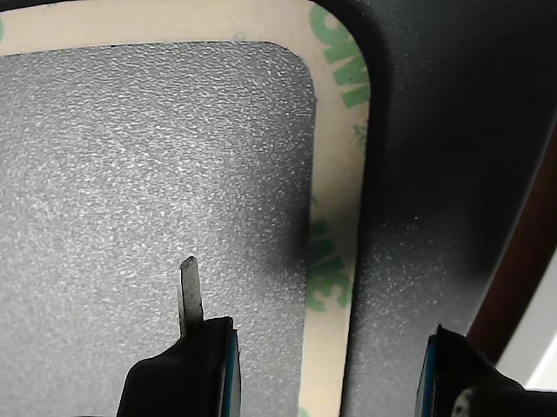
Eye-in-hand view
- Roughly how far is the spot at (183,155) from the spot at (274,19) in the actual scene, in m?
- 0.04 metres
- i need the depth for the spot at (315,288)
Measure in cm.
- 14 centimetres
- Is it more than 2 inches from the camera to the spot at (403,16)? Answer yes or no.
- yes
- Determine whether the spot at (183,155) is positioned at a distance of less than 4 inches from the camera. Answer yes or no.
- no
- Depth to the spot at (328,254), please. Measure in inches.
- 5 inches
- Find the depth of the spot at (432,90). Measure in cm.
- 12 centimetres
